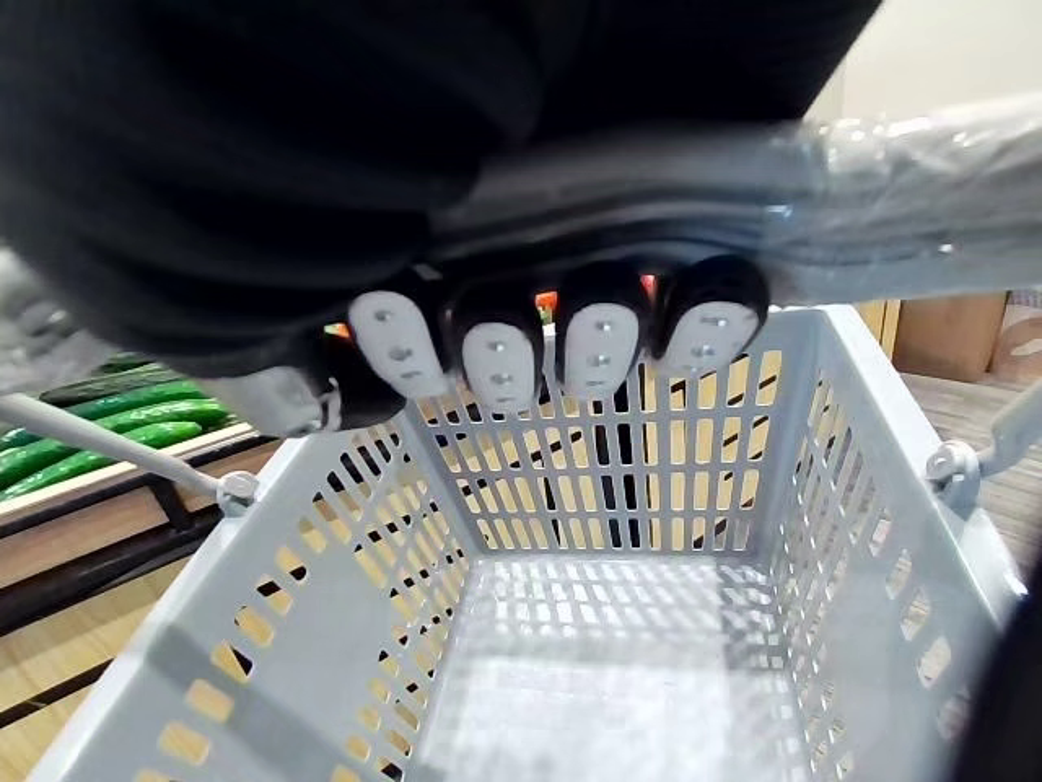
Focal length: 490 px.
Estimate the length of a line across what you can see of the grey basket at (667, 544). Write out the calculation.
Actual size ≈ 23.6 cm
Edge pixels: (205, 544), (1000, 544)
Size in the image = 1000 - 205 = 795 px
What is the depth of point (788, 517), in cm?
27.9
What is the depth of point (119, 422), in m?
0.504
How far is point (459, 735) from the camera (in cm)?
28.9
